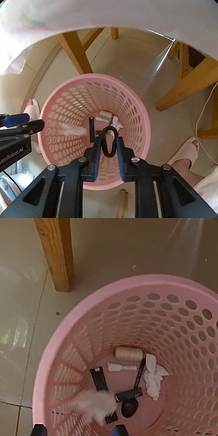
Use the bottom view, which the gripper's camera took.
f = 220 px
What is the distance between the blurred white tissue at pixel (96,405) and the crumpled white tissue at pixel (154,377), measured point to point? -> The distance is about 11.5 centimeters.
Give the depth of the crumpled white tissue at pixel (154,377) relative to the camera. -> Looks like 38.9 centimeters.
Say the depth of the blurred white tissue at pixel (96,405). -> Depth: 36.8 centimeters.
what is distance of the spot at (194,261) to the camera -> I'd estimate 47.1 centimeters.
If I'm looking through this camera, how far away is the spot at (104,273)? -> 43.2 centimeters or so.
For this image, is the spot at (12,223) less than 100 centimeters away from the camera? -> yes
